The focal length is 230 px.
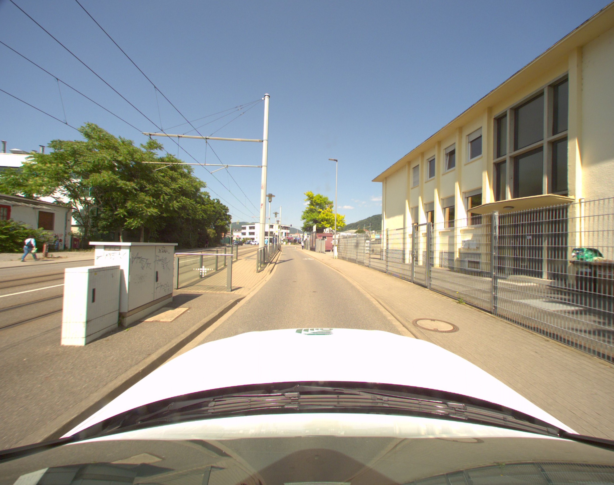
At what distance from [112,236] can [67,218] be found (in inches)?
272

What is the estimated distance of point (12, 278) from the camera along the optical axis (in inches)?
300

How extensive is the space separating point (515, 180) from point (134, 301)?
1238cm

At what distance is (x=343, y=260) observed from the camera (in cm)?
1885

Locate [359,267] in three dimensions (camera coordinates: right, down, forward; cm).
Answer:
(280, 151, 1329)

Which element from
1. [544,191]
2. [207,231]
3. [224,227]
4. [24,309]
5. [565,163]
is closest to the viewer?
[24,309]

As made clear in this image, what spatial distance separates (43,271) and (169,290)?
10250 millimetres

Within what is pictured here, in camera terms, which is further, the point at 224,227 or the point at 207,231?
the point at 224,227

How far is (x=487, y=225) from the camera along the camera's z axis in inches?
383

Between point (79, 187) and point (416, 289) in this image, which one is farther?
point (79, 187)

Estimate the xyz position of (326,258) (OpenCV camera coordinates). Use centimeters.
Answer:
(131, 154, 2026)

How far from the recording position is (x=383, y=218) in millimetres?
20338

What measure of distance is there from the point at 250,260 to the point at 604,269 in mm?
14269

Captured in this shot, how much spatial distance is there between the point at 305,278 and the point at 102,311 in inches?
273

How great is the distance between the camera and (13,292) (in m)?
5.71

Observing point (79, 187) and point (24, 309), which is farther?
point (79, 187)

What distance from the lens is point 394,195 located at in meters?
18.4

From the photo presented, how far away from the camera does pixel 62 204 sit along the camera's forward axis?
2419cm

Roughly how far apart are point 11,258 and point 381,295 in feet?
72.0

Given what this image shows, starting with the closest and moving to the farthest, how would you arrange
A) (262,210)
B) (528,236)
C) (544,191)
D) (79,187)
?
1. (544,191)
2. (528,236)
3. (262,210)
4. (79,187)

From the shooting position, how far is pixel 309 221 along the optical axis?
52067mm

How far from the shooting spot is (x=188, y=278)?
27.5ft

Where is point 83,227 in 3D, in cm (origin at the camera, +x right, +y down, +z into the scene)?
(-2877, -165, 2898)
